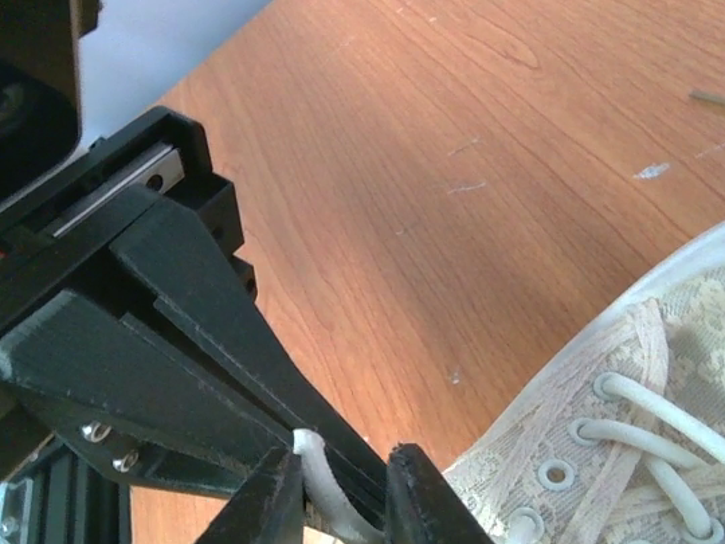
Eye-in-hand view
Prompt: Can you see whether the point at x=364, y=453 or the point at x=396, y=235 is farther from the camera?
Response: point at x=396, y=235

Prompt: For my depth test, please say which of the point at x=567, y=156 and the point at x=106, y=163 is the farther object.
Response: point at x=567, y=156

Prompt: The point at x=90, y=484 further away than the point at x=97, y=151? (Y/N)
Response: Y

